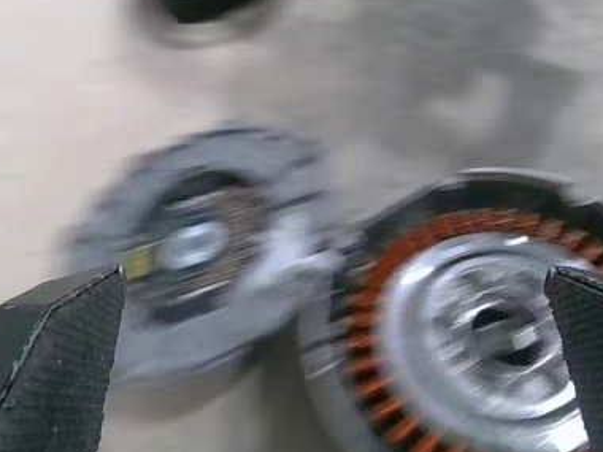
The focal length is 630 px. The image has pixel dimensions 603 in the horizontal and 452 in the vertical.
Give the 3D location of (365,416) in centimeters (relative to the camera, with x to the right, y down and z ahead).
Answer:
(1.4, 4.2, 13.7)

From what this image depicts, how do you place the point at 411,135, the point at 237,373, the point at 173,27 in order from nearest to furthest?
1. the point at 237,373
2. the point at 411,135
3. the point at 173,27

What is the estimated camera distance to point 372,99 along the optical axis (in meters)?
0.22

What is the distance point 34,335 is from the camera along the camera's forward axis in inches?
2.80

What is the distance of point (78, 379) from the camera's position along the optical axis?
82mm

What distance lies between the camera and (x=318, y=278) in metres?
0.16

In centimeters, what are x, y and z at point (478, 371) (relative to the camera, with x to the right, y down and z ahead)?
(3.9, 3.2, 13.9)

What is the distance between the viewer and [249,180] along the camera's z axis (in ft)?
0.59

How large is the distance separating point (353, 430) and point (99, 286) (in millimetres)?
71

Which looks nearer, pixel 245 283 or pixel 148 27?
pixel 245 283

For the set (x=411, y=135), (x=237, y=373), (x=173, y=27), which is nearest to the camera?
(x=237, y=373)

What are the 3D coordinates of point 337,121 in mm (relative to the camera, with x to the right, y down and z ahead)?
(12, -36, 216)

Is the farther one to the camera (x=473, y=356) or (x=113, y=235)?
(x=113, y=235)

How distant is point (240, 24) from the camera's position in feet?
0.82

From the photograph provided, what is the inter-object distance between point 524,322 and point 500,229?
25 millimetres

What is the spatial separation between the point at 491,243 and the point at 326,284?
1.66 inches

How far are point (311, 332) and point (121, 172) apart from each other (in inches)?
3.86

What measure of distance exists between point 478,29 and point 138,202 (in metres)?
0.14

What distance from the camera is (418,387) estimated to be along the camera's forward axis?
13.8cm

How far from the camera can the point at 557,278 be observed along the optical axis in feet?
0.34

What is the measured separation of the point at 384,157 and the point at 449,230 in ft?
0.17

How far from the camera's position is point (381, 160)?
0.20 metres
